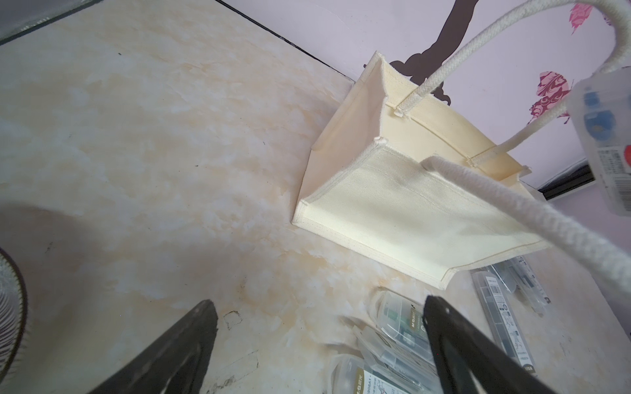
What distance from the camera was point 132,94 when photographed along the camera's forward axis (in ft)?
0.81

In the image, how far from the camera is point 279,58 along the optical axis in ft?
1.37

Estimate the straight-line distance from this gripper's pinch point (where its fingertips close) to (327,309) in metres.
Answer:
0.15

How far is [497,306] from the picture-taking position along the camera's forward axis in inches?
12.44

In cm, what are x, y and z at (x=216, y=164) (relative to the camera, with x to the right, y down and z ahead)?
(-11.6, -2.6, 25.2)

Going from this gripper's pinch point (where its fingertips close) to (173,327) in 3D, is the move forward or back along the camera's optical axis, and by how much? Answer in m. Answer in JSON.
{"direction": "back", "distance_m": 0.020}

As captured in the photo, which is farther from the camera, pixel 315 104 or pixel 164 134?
pixel 315 104

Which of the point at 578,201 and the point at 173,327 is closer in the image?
the point at 173,327

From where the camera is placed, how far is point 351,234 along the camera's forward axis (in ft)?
0.86

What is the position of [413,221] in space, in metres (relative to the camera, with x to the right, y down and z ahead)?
(0.094, 0.030, 0.218)

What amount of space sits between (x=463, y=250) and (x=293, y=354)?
0.672ft

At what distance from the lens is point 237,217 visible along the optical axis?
23.3cm

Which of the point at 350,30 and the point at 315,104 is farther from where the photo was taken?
the point at 350,30

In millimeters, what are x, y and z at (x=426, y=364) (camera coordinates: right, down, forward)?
(107, 162, 217)

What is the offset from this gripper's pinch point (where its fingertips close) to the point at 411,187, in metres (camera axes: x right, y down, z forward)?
(0.075, -0.052, 0.083)

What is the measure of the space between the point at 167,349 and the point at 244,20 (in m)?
0.52

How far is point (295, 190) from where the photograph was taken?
0.28 meters

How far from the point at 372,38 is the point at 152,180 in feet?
1.61

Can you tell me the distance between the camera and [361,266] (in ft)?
0.89

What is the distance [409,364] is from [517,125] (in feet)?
2.27

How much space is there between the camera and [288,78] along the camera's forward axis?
397 mm

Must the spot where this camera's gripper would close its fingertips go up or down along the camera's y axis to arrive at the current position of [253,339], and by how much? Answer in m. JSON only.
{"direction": "down", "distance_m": 0.069}

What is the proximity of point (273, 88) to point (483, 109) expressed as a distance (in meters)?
0.56

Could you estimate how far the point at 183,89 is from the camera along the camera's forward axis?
28.3 cm

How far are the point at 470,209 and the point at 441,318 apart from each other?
0.13 m

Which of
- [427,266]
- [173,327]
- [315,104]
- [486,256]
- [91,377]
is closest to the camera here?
[173,327]

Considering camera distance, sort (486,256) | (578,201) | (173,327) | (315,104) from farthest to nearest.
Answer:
(578,201) → (315,104) → (486,256) → (173,327)
